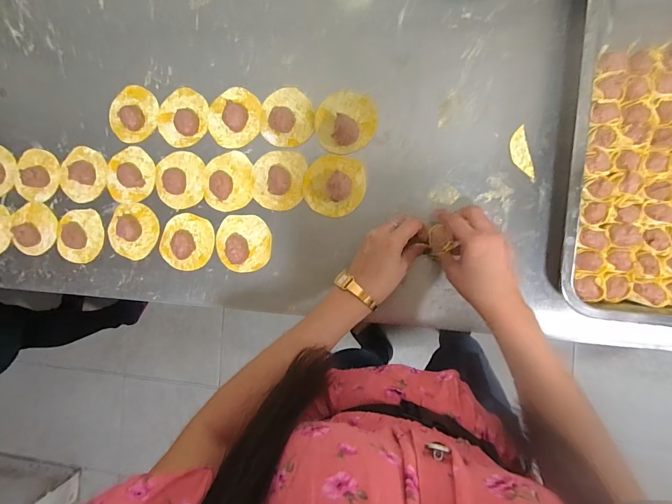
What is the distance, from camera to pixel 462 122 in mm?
478

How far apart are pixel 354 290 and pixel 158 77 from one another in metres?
0.43

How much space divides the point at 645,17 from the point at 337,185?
2.042 ft

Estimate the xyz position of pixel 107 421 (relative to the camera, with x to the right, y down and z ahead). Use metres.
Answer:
(-0.873, 0.644, 1.326)

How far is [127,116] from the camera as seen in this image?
512 mm

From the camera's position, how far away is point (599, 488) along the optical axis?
0.984 feet

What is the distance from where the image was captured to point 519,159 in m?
0.47

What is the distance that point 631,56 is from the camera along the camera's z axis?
17.09 inches

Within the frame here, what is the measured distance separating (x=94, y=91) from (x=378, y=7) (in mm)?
435

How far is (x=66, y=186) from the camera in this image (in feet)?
1.73

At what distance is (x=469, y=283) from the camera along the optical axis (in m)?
0.40

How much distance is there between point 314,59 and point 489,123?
0.810 feet

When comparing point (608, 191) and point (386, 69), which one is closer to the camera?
point (608, 191)

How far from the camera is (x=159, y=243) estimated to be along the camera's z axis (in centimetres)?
52.1

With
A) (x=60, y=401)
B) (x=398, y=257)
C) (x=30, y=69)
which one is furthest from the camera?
(x=60, y=401)

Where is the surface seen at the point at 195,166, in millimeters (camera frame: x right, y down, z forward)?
(-206, -126, 517)

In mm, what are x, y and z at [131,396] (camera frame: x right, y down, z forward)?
(-777, 546, 1330)

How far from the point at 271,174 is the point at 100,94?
30.3cm

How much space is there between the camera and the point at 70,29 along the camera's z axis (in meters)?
0.53

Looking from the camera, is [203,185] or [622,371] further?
[622,371]

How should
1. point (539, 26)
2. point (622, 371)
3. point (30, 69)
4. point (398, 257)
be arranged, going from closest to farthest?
point (398, 257) < point (539, 26) < point (30, 69) < point (622, 371)

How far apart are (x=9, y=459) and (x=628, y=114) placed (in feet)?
6.62

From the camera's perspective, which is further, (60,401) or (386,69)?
(60,401)
